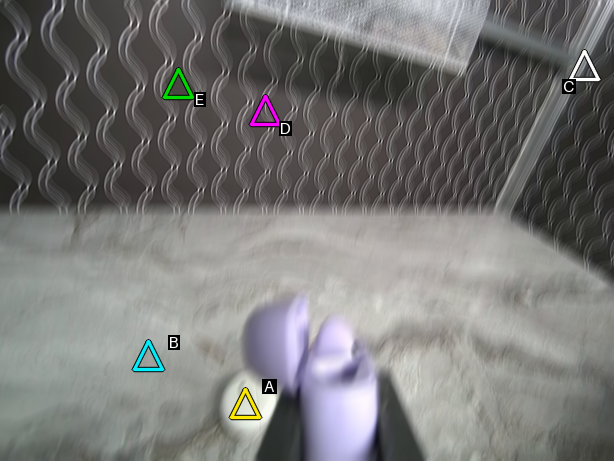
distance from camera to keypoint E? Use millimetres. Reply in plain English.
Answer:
Estimated at 498 mm.
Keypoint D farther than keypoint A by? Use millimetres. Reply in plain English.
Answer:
Keypoint D sits 282 mm further back.
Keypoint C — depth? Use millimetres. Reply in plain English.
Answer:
648 mm or so.
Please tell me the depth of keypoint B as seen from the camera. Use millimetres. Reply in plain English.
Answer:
Keypoint B sits about 320 mm away.
